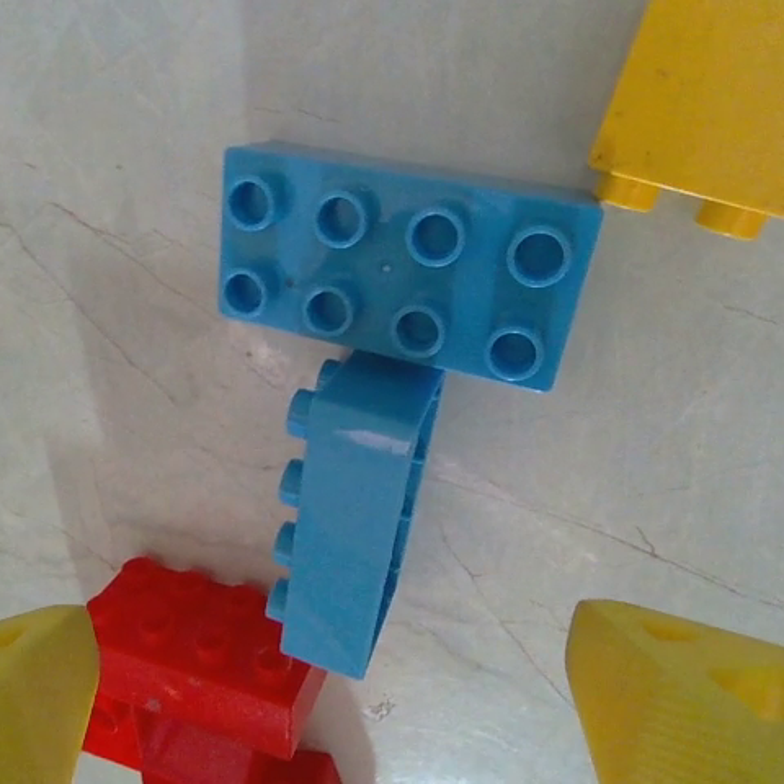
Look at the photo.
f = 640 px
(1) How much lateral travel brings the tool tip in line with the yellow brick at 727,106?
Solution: 5.5 cm right
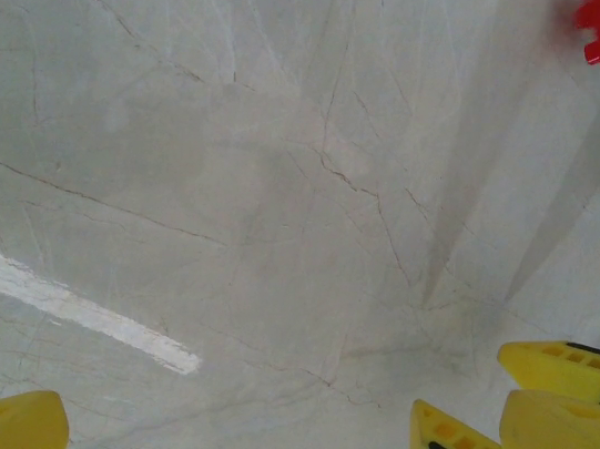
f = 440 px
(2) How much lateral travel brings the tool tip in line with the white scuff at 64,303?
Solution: 7.4 cm left
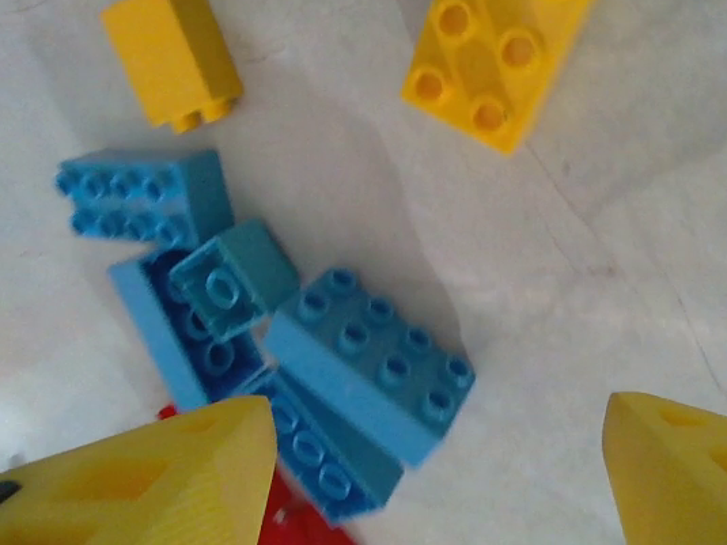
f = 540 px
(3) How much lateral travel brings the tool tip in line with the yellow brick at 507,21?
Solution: 1.5 cm right
